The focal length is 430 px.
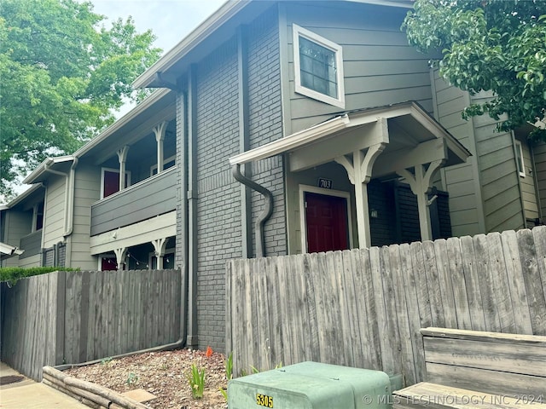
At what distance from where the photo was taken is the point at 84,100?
23406mm

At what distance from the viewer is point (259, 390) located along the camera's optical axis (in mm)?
3148

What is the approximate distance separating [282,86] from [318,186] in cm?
165

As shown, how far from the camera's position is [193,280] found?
7.84m

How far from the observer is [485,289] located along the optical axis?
316 cm

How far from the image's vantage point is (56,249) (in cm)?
1418

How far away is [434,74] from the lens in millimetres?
9641

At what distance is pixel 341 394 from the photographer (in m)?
3.01

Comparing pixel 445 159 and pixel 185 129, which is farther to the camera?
pixel 185 129

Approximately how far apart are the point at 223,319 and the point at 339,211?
8.65ft

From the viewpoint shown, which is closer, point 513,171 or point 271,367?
point 271,367

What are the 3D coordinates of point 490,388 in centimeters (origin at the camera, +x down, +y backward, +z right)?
(125, -293, 149)

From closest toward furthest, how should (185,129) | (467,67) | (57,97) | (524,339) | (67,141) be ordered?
(524,339), (467,67), (185,129), (57,97), (67,141)

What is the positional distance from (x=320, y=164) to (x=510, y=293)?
3763mm

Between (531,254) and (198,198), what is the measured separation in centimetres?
613

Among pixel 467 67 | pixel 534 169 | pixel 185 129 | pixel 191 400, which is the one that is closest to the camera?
pixel 191 400

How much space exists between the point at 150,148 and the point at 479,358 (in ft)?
39.1

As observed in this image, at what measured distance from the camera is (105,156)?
13.8 m

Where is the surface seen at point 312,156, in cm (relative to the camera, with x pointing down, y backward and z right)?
(-69, -612, 57)

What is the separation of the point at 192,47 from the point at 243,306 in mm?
5000

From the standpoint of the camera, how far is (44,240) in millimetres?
15828

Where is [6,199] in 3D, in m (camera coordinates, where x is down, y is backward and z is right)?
(-0.30, -27.28, -16.92)
